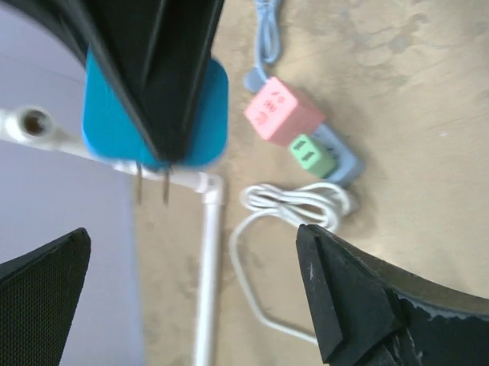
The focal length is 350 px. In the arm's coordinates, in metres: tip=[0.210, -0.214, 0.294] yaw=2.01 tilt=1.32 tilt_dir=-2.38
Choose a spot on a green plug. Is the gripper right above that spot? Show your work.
Green plug: pixel (317, 161)
Going straight down, the gripper lands at: (439, 263)
Error right in the picture ≈ -0.072 m
Error up in the picture ≈ 0.106 m
Picture right, in the arm's axes = (cos(yaw), sin(yaw)) = (cos(2.01), sin(2.01)) = (-0.425, 0.905)
Picture up, in the arm's axes = (-sin(yaw), cos(yaw)) = (-0.905, -0.425)
Move = error right × picture right + error up × picture up = -0.072 × (-0.425, 0.905) + 0.106 × (-0.905, -0.425) = (-0.065, -0.110) m
New position = tip + move = (0.210, -0.214) + (-0.065, -0.110) = (0.145, -0.324) m
Length of the move = √((-0.065)² + (-0.110)²) = 0.128 m
Lined up (within 0.02 m)? 0.128 ≥ 0.02, so no
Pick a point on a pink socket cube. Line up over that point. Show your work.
Pink socket cube: pixel (283, 115)
Going straight down, the gripper lands at: (439, 263)
Error right in the picture ≈ -0.097 m
Error up in the picture ≈ 0.163 m
Picture right, in the arm's axes = (cos(yaw), sin(yaw)) = (cos(2.01), sin(2.01)) = (-0.425, 0.905)
Picture up, in the arm's axes = (-sin(yaw), cos(yaw)) = (-0.905, -0.425)
Move = error right × picture right + error up × picture up = -0.097 × (-0.425, 0.905) + 0.163 × (-0.905, -0.425) = (-0.106, -0.157) m
New position = tip + move = (0.210, -0.214) + (-0.106, -0.157) = (0.104, -0.371) m
Length of the move = √((-0.106)² + (-0.157)²) = 0.189 m
Lined up before the move (within 0.02 m)? 0.189 ≥ 0.02, so no
